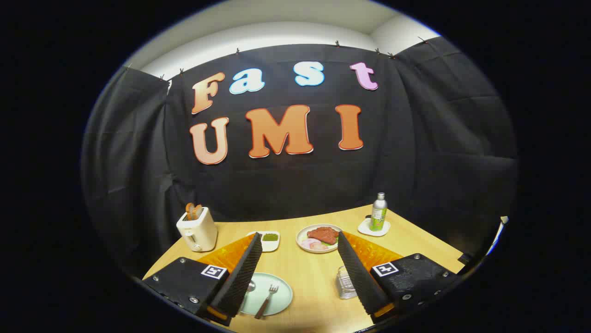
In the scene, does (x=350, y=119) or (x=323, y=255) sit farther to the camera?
(x=350, y=119)

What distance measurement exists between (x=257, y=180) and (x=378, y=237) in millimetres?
713

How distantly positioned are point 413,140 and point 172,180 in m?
1.79

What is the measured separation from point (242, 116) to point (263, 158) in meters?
0.32

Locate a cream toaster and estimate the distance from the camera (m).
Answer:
(197, 227), 0.451 m

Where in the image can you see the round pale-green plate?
[277,289]

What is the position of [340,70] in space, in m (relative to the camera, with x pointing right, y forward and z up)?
(0.274, 0.769, 0.786)

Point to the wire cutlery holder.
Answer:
(345,283)

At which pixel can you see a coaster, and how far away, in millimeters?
(365, 229), 571 millimeters

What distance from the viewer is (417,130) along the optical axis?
80.8cm

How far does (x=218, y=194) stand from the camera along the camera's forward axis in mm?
868

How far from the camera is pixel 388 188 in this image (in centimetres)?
91.9

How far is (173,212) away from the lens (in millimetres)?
810

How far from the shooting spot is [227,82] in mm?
745

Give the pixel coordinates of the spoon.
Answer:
(250,286)

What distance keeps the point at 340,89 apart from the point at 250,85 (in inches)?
22.23

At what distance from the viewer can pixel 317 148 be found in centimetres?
84.9

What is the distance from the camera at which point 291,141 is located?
83.1cm

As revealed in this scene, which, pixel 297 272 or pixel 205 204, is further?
pixel 205 204

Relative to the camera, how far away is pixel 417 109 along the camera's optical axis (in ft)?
2.44

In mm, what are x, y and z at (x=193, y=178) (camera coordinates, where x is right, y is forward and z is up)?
(-722, 848, -46)

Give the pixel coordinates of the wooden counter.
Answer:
(314, 277)
